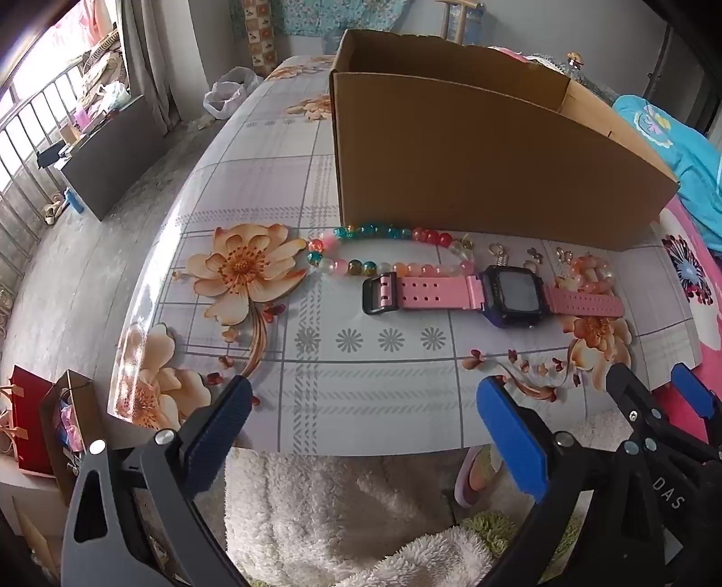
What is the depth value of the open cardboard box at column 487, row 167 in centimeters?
13.6 cm
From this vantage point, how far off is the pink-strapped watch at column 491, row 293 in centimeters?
15.9 cm
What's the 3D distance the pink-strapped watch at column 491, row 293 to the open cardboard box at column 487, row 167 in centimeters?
7.7 cm
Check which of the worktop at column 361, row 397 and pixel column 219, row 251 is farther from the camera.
pixel column 219, row 251
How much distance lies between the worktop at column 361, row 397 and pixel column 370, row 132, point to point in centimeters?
13.9 cm
